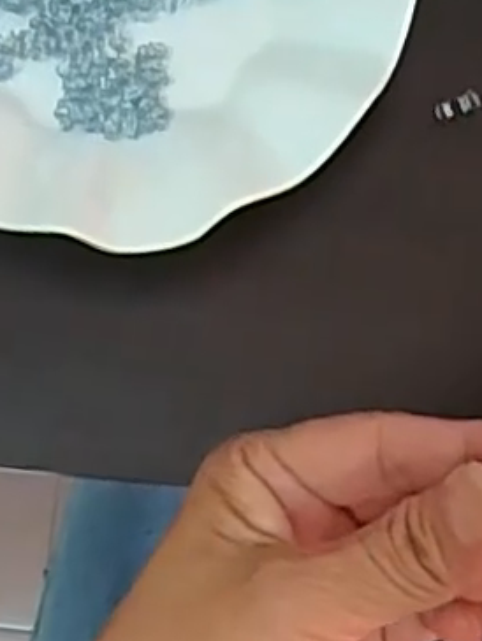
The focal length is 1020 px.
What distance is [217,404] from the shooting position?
1.071 feet

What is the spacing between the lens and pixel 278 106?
315 mm

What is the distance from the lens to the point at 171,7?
1.069 feet

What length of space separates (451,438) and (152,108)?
0.488 feet

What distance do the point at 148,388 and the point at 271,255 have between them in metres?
0.058

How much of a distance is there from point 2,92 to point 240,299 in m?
0.099

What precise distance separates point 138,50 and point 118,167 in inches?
1.65

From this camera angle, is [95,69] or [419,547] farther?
[95,69]

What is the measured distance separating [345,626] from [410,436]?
1.75 inches

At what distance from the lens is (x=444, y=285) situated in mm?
331

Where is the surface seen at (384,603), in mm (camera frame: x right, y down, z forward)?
(29, 58, 212)

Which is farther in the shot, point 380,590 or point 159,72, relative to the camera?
point 159,72

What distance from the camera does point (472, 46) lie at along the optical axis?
1.113ft

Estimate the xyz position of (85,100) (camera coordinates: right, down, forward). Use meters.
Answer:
(-0.049, -0.069, 0.314)

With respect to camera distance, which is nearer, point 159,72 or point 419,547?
point 419,547

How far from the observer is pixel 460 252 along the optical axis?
33.0 cm

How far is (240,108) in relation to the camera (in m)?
0.316

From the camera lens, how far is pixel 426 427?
229 millimetres

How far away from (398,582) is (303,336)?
130 millimetres

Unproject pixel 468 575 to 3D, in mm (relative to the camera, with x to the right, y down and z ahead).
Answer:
(46, 51, 210)

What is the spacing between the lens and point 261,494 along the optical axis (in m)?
0.240
